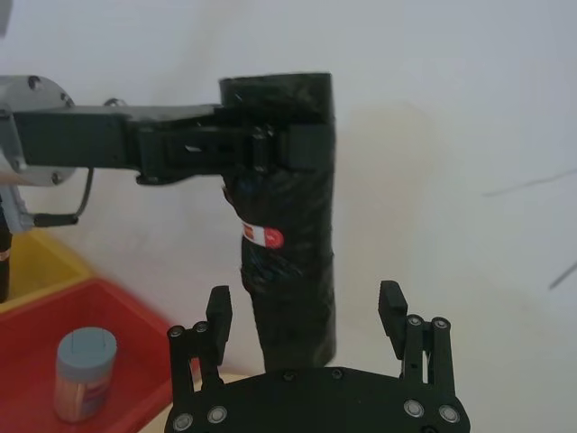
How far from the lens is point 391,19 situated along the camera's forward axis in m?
0.27

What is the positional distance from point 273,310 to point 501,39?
23.2 cm

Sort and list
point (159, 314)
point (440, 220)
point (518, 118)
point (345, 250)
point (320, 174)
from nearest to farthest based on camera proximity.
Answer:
point (320, 174) < point (518, 118) < point (440, 220) < point (345, 250) < point (159, 314)

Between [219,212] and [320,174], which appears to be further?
[219,212]

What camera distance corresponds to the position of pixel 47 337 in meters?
0.39

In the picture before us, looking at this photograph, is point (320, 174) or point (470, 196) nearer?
point (320, 174)

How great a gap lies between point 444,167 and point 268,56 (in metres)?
0.18

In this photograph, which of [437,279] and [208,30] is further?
[208,30]

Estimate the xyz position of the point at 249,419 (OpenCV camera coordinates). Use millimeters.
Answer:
(-11, 56, 97)

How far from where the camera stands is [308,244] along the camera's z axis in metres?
0.16

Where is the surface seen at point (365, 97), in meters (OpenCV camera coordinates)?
(0.060, -0.095, 0.284)

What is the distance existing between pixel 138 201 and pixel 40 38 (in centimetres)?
22.7

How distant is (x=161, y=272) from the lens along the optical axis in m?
0.42

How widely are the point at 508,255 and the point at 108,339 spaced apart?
1.155 feet

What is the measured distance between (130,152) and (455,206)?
0.755ft

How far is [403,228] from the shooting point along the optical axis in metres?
0.29

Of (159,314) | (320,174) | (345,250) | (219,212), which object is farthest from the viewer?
(159,314)

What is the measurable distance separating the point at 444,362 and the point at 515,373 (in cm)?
19.6

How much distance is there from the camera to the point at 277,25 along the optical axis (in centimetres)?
30.1

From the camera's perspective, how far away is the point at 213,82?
33.7cm

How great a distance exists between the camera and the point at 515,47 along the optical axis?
0.23 m

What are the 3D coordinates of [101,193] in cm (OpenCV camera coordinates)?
(-23.0, -2.8, 42.8)

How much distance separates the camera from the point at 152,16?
0.35 metres
